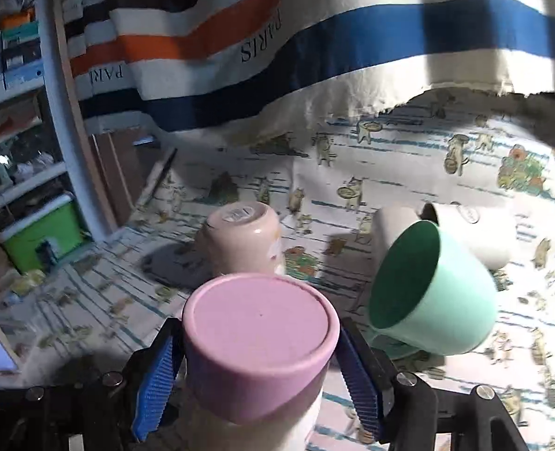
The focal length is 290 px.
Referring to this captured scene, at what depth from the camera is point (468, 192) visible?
1.045 ft

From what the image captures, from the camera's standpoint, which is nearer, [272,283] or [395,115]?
[272,283]

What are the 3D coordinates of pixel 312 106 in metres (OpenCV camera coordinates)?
(0.041, -0.134, 0.301)

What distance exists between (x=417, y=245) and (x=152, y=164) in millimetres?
661

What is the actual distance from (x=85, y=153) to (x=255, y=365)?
4.924ft

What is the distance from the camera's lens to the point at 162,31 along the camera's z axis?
41.5 cm

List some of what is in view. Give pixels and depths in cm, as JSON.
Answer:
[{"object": "tipped mint-green cup", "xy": [441, 296], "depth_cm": 15.1}, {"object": "pink-and-cream ceramic mug", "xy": [260, 352], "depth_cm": 8.9}]

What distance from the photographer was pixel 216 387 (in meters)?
0.088

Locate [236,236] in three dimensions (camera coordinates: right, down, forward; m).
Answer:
(-0.039, 0.010, 0.266)

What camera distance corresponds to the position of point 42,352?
0.248 m

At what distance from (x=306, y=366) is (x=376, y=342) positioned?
17.6 centimetres

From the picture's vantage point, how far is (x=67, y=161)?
3.522 feet

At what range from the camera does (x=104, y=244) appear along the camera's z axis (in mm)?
501

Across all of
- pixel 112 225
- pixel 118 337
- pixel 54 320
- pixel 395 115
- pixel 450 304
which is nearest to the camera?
pixel 450 304

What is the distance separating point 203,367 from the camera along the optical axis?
8.9cm

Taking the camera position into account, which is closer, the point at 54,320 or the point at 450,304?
the point at 450,304

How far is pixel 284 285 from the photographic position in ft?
0.416

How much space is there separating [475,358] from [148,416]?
0.258 m
